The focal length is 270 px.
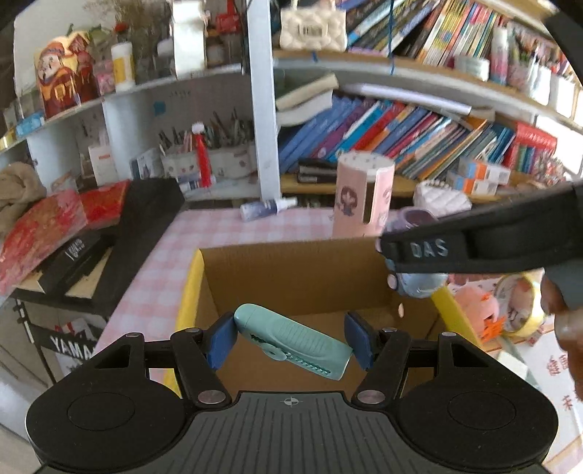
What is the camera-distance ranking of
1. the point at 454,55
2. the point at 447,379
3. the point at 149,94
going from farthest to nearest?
the point at 149,94, the point at 454,55, the point at 447,379

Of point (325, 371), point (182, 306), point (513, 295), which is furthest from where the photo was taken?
point (513, 295)

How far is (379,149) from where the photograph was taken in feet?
1.89

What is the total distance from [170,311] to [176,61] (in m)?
0.41

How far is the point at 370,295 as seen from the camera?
33.4 cm

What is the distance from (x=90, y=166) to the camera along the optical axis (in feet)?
2.23

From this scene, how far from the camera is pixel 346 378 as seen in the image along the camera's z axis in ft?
0.90

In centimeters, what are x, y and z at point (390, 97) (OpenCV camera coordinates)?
(20.7, -32.8, 48.4)

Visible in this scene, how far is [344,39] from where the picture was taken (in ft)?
1.23

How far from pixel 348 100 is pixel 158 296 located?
1.764 feet

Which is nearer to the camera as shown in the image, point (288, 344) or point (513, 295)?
point (288, 344)

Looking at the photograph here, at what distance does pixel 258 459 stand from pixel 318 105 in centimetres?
56.7

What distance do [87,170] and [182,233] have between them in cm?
56.2

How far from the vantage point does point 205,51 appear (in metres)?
0.37

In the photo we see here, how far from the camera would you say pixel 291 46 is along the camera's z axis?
0.39m

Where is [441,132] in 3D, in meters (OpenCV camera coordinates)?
(0.358, -0.286, 0.537)

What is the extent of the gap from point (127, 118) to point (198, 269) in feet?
2.05

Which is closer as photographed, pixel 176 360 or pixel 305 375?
pixel 176 360

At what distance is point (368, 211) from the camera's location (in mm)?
357

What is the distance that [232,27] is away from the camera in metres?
0.44

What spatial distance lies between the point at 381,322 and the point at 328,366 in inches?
9.45

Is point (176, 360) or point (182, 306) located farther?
point (182, 306)

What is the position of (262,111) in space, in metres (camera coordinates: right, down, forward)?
(-0.056, -0.264, 0.461)
